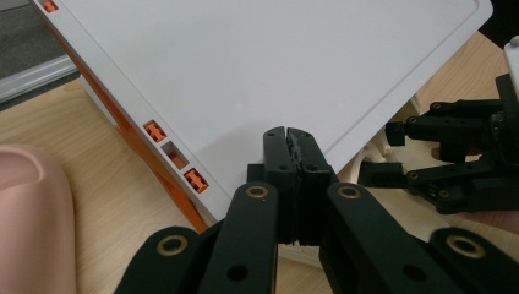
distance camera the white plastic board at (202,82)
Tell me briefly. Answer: Approximately 119mm.
